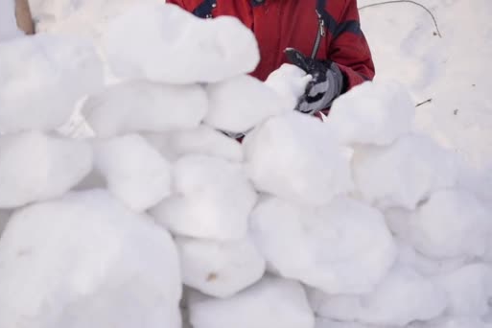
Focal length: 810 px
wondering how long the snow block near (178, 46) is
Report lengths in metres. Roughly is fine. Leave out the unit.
0.4
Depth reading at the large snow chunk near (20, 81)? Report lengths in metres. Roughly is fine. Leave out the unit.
1.8
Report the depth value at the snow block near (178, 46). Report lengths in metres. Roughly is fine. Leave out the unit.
1.9
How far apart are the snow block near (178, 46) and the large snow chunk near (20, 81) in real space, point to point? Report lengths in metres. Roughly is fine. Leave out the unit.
0.4
